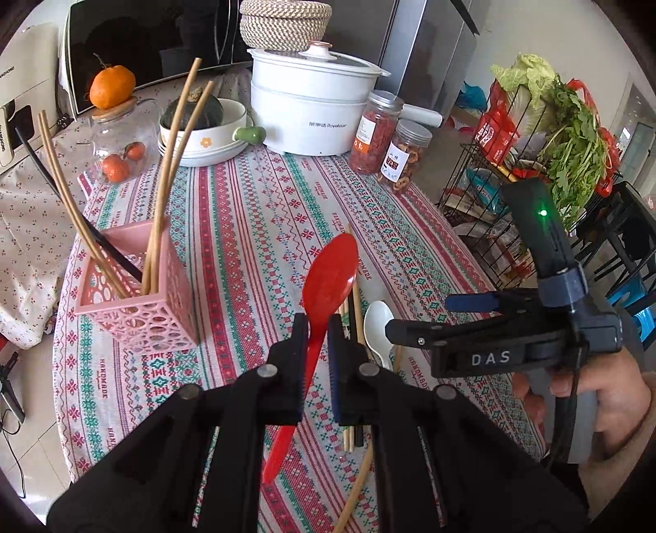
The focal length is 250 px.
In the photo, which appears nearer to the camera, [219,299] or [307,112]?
[219,299]

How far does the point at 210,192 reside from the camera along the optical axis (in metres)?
0.328

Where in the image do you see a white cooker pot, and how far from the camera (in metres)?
(308, 107), 0.330 metres

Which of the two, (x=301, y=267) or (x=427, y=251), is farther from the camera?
(x=427, y=251)

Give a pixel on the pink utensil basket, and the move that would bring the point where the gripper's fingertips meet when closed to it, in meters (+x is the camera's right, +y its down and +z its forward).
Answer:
(135, 304), offset (-0.107, -0.008, -0.011)

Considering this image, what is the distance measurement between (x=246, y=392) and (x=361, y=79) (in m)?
0.401

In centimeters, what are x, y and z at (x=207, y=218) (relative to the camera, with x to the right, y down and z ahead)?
(-13.9, -5.0, 29.8)

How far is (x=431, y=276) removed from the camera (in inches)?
11.92

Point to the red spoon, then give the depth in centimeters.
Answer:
(328,275), 14.3 centimeters

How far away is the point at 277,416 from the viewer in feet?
0.210

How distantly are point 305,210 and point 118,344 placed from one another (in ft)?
0.924

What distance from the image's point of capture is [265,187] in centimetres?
35.4

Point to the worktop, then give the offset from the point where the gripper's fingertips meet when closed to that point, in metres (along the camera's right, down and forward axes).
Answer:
(254, 230), offset (-0.075, -0.069, 0.170)

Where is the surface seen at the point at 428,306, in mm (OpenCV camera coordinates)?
(133, 57, 275)

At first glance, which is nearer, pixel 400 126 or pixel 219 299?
pixel 219 299

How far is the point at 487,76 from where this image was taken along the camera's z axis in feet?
5.102

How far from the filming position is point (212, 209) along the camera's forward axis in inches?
12.17

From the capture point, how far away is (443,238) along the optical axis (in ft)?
1.159

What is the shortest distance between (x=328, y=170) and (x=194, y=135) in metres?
0.224

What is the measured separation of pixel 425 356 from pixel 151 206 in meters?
0.391

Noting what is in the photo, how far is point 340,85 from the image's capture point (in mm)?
304
